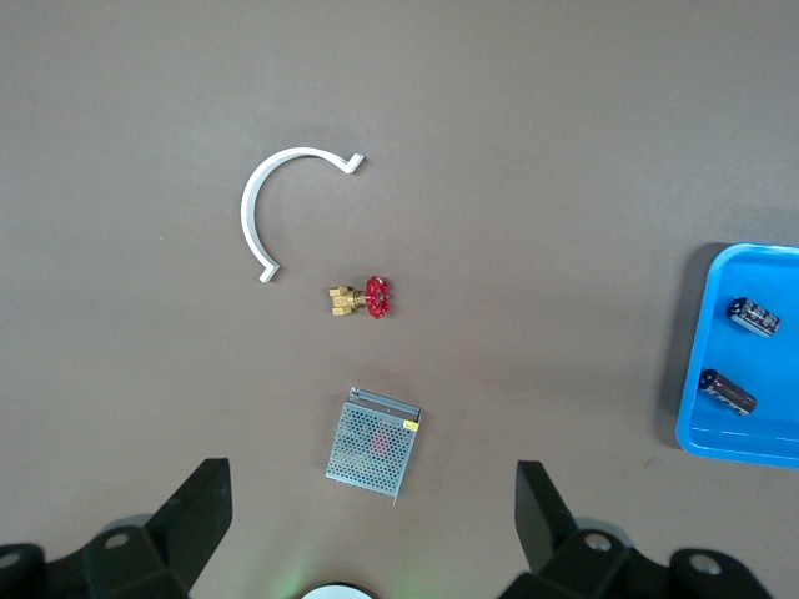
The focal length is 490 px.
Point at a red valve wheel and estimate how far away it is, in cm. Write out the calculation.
Position in the image: (376, 293)
Edge pixels: (377, 276), (377, 318)
Apparent span = 318 - 276 = 42 px
True span ~ 5.1 cm
Distance = focal length * true span / apparent span = 490 * 5.1 / 42 = 59.5 cm
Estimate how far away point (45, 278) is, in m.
0.66
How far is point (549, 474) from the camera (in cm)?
64.4
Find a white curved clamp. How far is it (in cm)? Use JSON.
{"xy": [254, 186], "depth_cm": 59.6}
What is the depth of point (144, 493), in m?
0.71
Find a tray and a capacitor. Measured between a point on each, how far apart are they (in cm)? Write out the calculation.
Tray: at (762, 273), depth ~ 57.2 cm
Capacitor: at (717, 386), depth ~ 57.8 cm
Gap across the image ~ 14.4 cm
Depth gap = 57.8 - 57.2 = 0.6 cm
Straight-line distance = sqrt(gap across the image**2 + depth gap**2) = sqrt(14.4**2 + 0.6**2) = 14.4 cm
